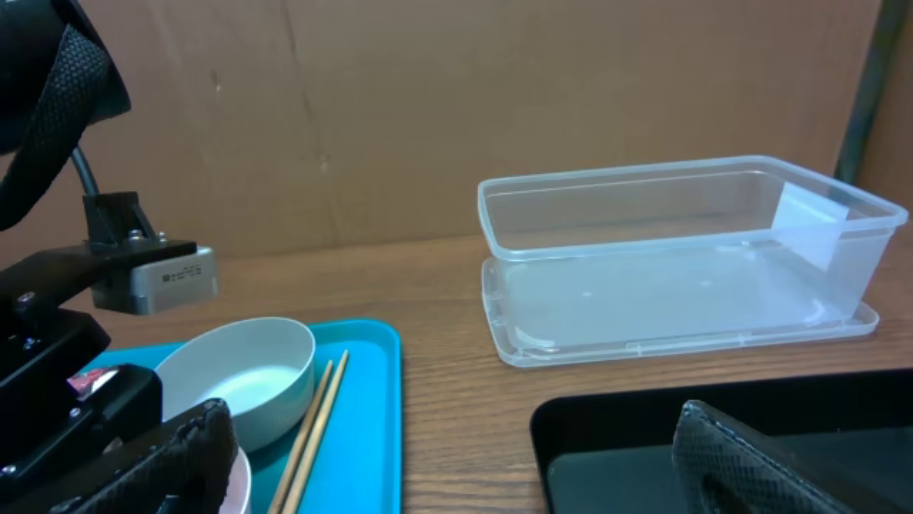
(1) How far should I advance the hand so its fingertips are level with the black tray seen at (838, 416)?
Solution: The black tray seen at (838, 416): 15.6 centimeters.
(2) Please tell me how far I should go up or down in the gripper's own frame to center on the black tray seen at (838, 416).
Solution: Go 14.6 centimeters down.
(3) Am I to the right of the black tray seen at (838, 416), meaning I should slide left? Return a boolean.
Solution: False
